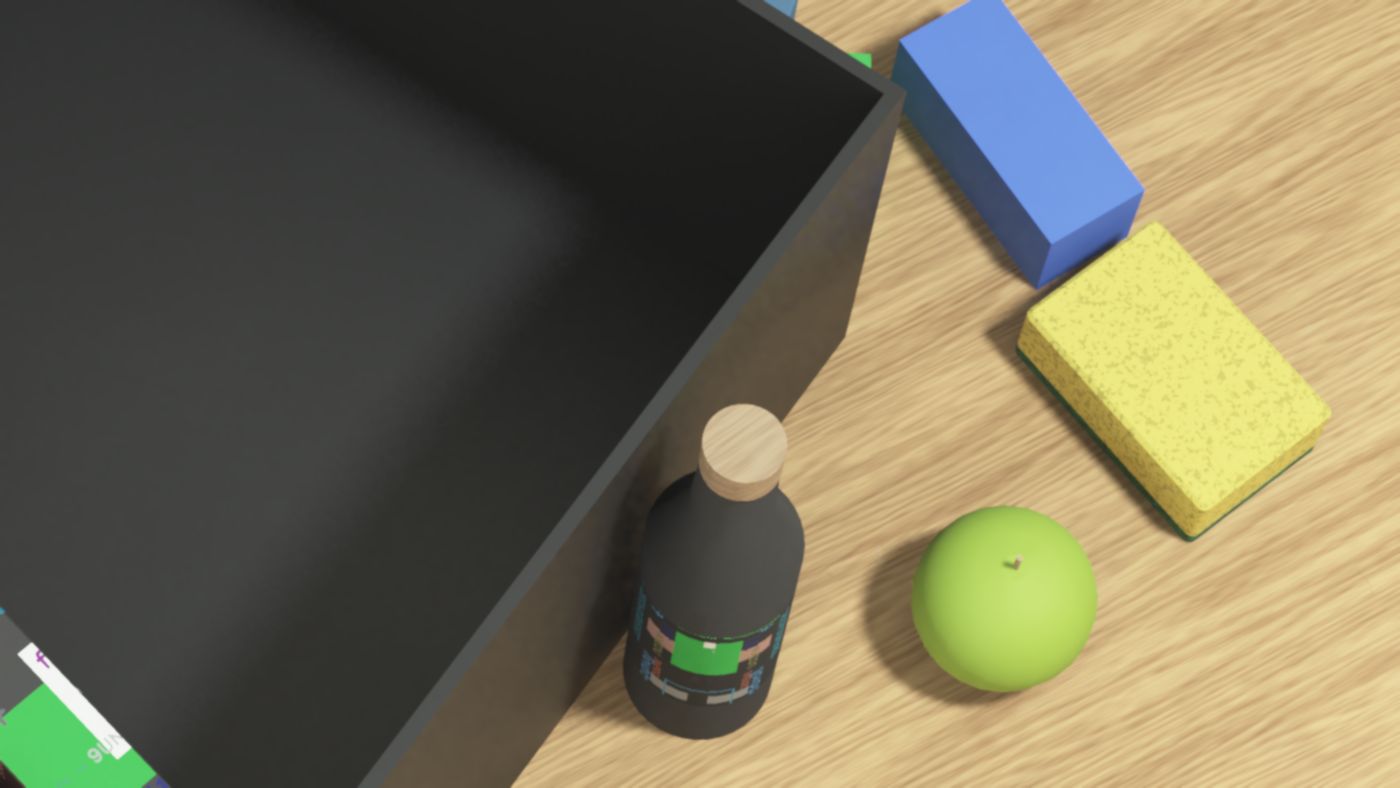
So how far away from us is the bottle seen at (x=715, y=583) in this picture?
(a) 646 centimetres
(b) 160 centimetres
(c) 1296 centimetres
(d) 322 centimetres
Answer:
b
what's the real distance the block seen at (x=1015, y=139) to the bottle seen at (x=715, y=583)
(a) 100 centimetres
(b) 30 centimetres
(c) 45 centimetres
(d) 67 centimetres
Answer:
b
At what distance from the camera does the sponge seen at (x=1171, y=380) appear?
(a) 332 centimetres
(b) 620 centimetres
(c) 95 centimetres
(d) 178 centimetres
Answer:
d
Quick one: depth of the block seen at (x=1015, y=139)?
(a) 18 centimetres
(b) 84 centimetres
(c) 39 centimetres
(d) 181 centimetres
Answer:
d
